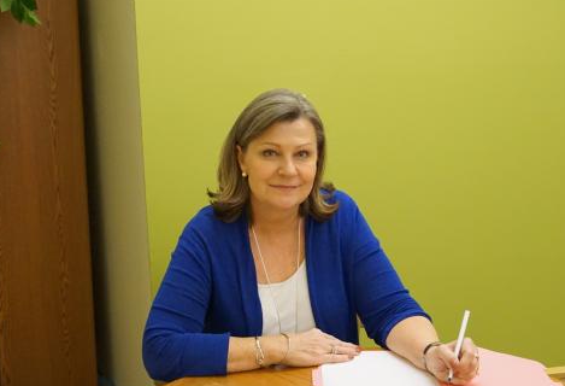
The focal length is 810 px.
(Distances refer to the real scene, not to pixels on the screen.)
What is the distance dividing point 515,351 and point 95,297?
5.57 ft

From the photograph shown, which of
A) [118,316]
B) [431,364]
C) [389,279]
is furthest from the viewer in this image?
[118,316]

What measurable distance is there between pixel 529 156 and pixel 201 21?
140 centimetres

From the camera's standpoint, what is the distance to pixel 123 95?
8.68ft

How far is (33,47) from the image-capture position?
2751mm

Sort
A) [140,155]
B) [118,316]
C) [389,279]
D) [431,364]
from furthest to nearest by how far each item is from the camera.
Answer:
1. [118,316]
2. [140,155]
3. [389,279]
4. [431,364]

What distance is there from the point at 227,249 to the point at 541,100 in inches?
65.5

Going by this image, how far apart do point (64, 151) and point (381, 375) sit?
1.61m

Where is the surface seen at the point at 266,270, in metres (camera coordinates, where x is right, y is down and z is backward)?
(-0.04, 0.19, -2.01)

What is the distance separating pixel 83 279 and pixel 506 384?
1.77 meters

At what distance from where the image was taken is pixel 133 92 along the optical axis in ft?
8.32

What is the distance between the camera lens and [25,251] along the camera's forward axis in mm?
2837

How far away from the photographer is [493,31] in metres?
2.96

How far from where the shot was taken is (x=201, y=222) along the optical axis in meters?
2.00

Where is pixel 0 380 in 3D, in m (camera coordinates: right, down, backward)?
(-1.00, 0.67, -2.88)

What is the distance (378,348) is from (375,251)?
0.85 ft

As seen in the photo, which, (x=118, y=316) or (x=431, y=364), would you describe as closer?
(x=431, y=364)

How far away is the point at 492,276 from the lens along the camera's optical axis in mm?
3147

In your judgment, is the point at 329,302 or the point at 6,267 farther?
the point at 6,267

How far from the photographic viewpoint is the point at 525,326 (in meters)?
3.25

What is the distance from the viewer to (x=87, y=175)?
314 cm

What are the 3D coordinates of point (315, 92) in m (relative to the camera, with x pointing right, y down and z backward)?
(0.11, -0.33, -2.70)

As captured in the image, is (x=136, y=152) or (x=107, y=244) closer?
(x=136, y=152)
